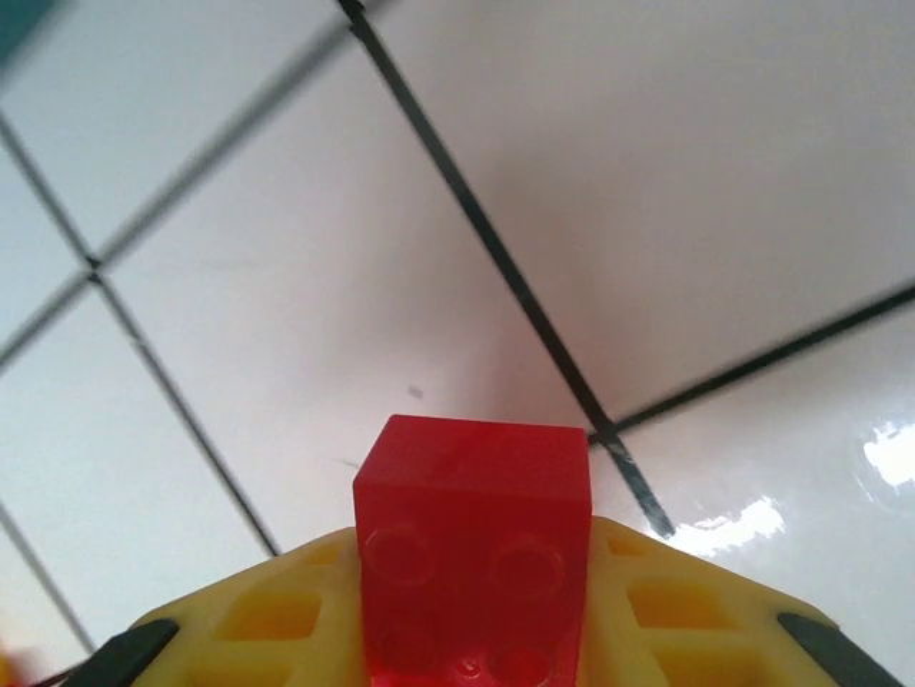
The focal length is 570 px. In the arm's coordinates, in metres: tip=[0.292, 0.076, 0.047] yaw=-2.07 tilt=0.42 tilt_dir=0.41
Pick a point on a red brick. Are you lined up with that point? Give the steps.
Red brick: pixel (472, 494)
Spot straight below the gripper: (523, 468)
Error right in the image ≈ 0.010 m, ignoring height (the point only appears left of the landing spot because of the viewpoint)
Error up in the image ≈ 0.027 m, ignoring height (the point only appears below the landing spot because of the viewpoint)
Image right, in the arm's axes = (cos(yaw), sin(yaw)) = (cos(-2.07), sin(-2.07)) = (-0.479, -0.878)
Image up, in the arm's axes = (-sin(yaw), cos(yaw)) = (0.878, -0.479)
Move = error right × image right + error up × image up = 0.010 × (-0.479, -0.878) + 0.027 × (0.878, -0.479) = (0.019, -0.022) m
Target = tip + move = (0.292, 0.076) + (0.019, -0.022) = (0.311, 0.054) m
Length of the move = √(0.019² + (-0.022)²) = 0.029 m
Lined up (within 0.02 m)? 0.029 ≥ 0.02, so no
